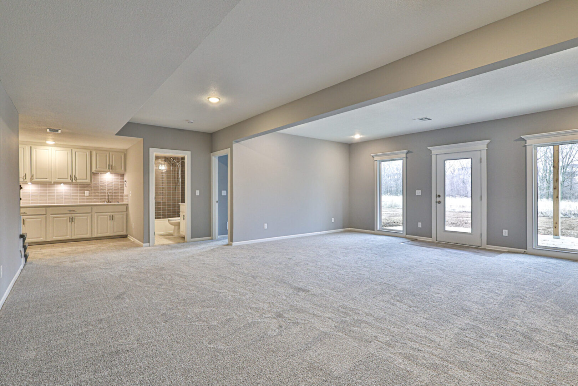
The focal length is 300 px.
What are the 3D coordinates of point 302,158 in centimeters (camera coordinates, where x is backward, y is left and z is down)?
(-756, -34, -88)

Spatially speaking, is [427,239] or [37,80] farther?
[427,239]

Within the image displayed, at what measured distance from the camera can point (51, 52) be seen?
243cm

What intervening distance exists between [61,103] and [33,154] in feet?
12.3

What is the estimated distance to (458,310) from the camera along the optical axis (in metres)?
2.79

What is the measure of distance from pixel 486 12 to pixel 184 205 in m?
6.30

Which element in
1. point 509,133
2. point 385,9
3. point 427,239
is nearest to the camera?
point 385,9

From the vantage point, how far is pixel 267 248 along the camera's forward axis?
5.89 meters

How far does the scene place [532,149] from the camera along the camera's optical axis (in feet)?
17.4

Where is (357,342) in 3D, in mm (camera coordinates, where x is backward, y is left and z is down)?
(-2221, -508, 1102)

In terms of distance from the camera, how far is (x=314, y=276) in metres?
3.92

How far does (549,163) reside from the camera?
5281 mm

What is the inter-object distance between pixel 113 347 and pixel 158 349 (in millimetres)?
338

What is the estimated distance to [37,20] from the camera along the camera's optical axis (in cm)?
197

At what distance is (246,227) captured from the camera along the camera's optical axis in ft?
21.1

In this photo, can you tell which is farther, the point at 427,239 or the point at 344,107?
the point at 427,239

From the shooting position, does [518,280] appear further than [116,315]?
Yes

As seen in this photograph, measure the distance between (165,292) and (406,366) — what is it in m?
2.50

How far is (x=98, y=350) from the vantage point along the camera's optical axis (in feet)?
6.89

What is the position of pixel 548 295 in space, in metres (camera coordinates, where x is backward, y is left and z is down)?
(-3.21, -2.78, 1.09)

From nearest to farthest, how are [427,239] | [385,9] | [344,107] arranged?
[385,9] < [344,107] < [427,239]

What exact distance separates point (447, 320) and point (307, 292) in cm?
135

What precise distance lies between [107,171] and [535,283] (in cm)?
842
